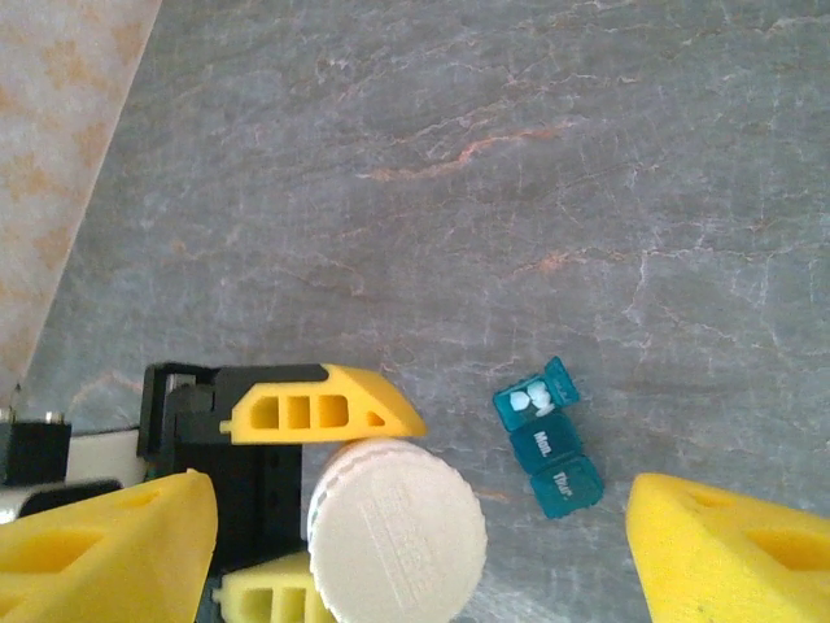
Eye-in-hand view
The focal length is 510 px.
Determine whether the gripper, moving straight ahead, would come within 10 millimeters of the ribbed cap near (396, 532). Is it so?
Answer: no
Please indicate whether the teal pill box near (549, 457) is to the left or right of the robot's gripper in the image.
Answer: right
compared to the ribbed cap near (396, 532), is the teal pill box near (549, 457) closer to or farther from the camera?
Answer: farther
